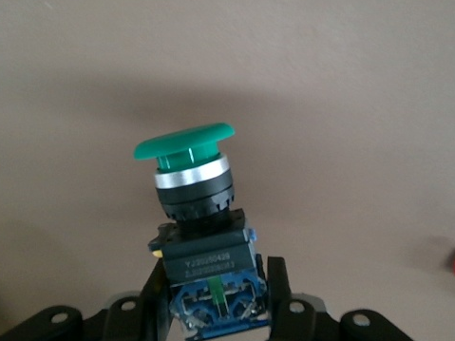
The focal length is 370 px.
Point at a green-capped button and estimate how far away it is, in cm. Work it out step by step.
Position in the image: (187, 148)
Endpoints: (181, 131), (190, 167)
Span in pixels = sqrt((190 - 181)**2 + (167 - 131)**2) = 37 px
True span ~ 1.4 cm
Distance from the camera = focal length * true span / span in pixels = 370 * 1.4 / 37 = 14.0 cm
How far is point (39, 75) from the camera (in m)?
0.30
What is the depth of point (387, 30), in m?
0.31
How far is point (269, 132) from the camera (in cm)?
32.0
